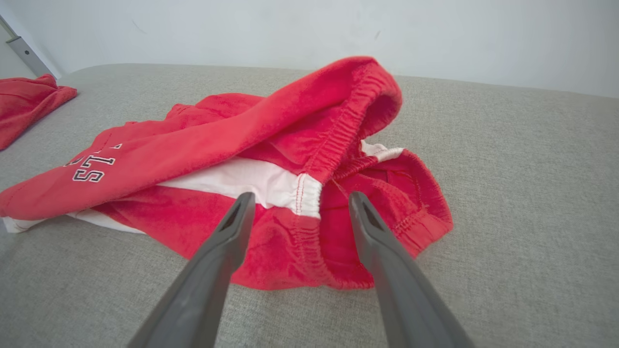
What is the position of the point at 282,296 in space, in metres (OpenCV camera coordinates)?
(-0.014, 0.071, 0.135)

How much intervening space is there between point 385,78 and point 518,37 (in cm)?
40.1

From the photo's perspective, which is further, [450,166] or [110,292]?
[450,166]

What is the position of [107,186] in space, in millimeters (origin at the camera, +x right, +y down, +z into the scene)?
(-135, 9, 157)

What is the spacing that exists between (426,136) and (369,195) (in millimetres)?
109

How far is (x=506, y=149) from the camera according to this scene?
0.193 meters

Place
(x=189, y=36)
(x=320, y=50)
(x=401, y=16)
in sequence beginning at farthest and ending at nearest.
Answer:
(x=189, y=36) → (x=320, y=50) → (x=401, y=16)

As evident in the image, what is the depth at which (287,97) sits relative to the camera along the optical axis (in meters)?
0.125

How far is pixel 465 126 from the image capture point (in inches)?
8.50

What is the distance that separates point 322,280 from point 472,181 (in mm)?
134

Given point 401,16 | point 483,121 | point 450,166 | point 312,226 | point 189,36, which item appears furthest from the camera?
point 189,36

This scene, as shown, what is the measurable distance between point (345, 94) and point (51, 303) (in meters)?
0.232

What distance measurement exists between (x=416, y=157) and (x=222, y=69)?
1.067ft

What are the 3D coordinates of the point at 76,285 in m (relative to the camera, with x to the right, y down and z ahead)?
(-0.156, 0.076, 0.152)

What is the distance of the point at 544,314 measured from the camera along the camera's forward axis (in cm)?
11.7

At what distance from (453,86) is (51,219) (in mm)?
422

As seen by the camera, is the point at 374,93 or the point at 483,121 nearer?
the point at 374,93

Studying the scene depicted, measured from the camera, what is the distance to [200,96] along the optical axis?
287 millimetres

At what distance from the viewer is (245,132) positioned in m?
0.137

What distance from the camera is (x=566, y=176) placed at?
171mm

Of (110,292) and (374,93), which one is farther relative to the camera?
(110,292)

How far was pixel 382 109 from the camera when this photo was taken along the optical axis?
0.422 ft

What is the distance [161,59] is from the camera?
602mm
